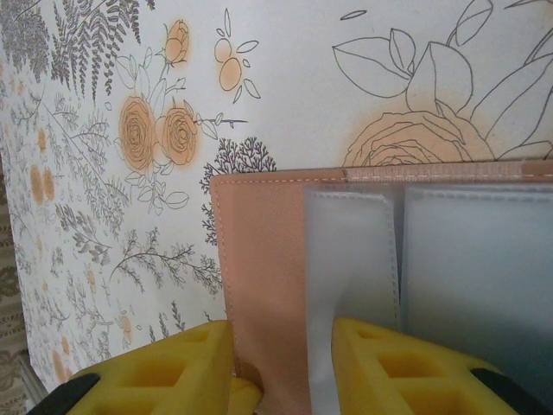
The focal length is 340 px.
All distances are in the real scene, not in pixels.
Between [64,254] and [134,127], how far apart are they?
18.3 cm

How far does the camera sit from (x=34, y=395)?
465 millimetres

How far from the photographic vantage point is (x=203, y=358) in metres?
0.069

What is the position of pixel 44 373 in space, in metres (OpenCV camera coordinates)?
(-0.297, 0.211, 0.422)

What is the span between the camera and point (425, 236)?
0.269 ft

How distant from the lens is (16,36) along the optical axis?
0.301m

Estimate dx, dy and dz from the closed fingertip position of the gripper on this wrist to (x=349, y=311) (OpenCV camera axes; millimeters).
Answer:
(19, -5, 4)

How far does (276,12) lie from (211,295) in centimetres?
11.8

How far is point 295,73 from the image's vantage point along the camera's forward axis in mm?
108

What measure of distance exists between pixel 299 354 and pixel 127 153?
145 millimetres

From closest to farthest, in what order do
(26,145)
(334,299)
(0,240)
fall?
(334,299), (26,145), (0,240)

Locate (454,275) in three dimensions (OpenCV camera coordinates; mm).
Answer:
(41, 16, 79)

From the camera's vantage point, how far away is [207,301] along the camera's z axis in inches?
6.22

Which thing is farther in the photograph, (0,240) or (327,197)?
(0,240)

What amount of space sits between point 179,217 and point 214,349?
3.99 inches

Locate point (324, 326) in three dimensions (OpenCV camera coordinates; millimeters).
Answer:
(14, 37, 105)

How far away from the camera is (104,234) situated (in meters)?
0.230

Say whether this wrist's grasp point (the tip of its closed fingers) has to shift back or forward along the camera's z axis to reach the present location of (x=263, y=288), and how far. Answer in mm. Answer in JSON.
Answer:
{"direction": "forward", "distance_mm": 32}

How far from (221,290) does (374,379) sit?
99 millimetres

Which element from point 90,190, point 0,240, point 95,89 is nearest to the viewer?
point 95,89

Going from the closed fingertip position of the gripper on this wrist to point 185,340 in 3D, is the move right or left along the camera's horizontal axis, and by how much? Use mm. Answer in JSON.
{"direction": "left", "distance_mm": 23}

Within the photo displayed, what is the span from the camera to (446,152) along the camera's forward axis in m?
0.082

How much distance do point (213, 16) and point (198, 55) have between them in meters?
0.016

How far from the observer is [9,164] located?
0.390m

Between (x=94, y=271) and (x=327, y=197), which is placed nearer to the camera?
(x=327, y=197)

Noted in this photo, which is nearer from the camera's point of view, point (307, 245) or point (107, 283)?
point (307, 245)

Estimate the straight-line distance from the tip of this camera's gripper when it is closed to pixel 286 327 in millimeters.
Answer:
28
